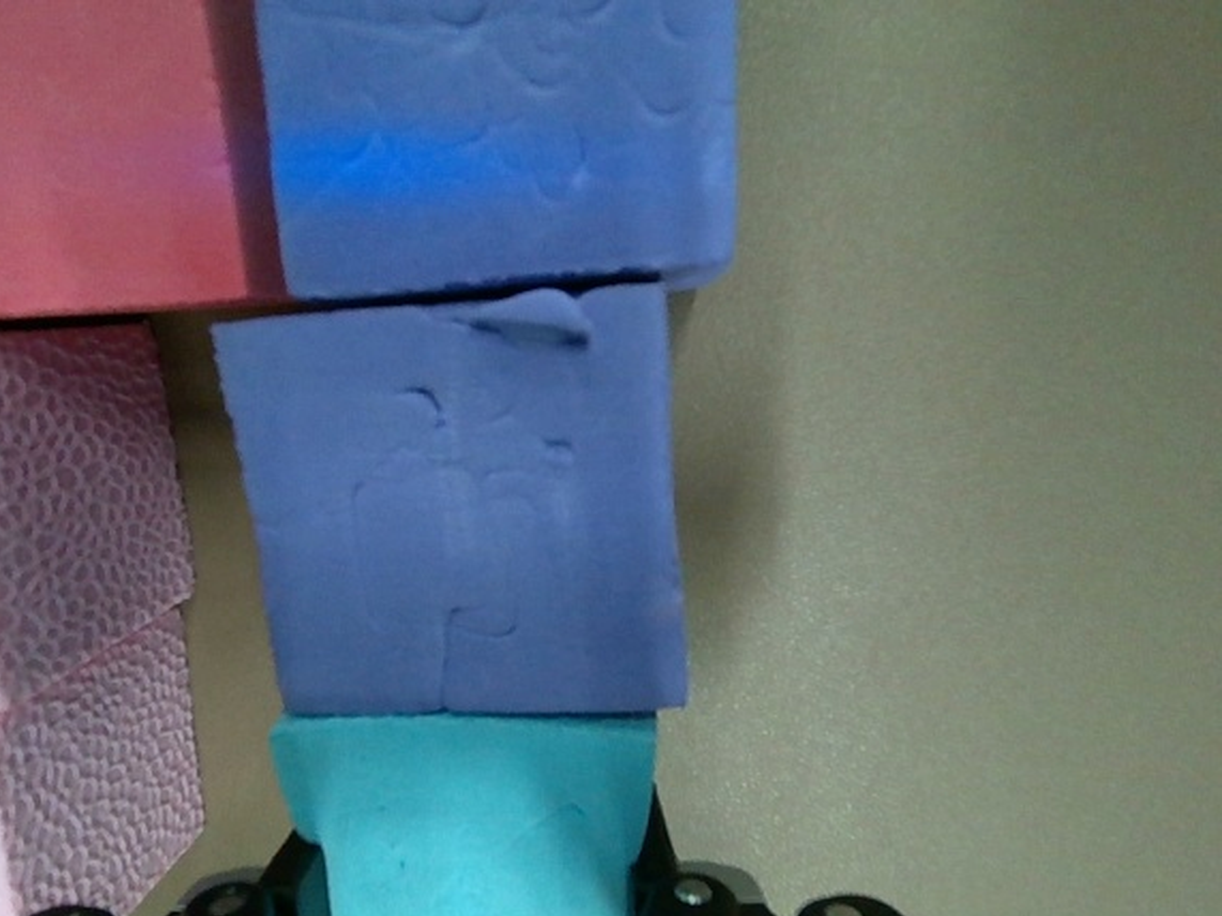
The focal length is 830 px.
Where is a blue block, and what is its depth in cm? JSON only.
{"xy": [463, 144], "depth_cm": 10.2}
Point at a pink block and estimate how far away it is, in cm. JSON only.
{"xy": [20, 536], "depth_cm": 13.5}
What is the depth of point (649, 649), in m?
0.115
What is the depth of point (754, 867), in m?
0.191
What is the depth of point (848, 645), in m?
0.176
